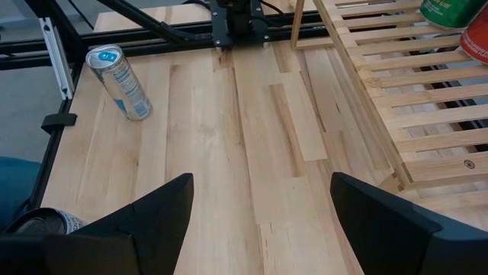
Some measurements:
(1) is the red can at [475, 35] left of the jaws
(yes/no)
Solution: No.
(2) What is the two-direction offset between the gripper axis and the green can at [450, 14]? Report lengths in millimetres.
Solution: Aligning the claw with the green can at [450, 14] in the gripper's own frame takes 242mm to the right and 92mm up.
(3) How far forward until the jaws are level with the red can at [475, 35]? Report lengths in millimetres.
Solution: Approx. 201mm.
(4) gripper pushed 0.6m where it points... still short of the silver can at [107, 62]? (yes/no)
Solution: No.
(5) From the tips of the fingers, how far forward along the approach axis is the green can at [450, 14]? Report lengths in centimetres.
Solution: 23.4cm more.
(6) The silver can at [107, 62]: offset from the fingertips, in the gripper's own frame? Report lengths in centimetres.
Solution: It's 20.4cm to the left, 3.5cm up and 27.4cm forward in the gripper's frame.
